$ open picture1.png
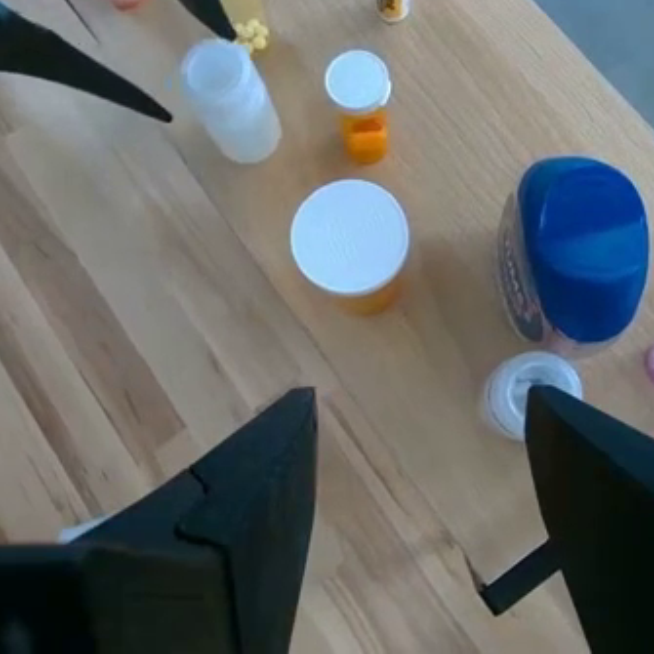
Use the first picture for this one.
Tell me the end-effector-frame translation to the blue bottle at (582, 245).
right by 0.059 m, up by 0.000 m, forward by 0.107 m

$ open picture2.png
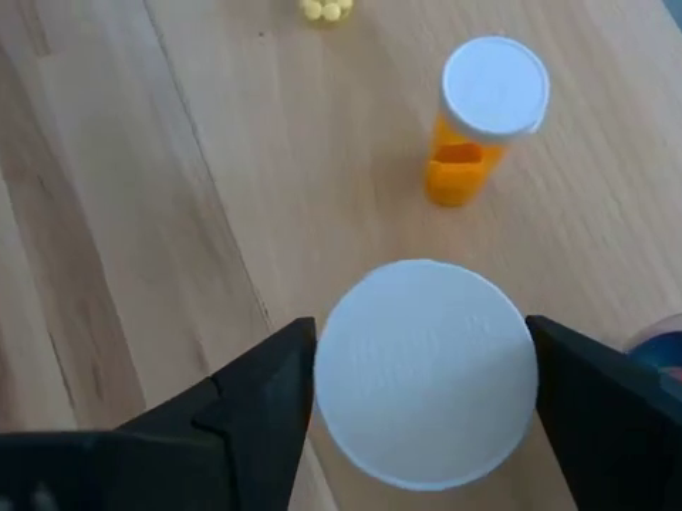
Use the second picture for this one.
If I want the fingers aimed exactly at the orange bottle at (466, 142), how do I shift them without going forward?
right by 0.011 m, up by 0.041 m

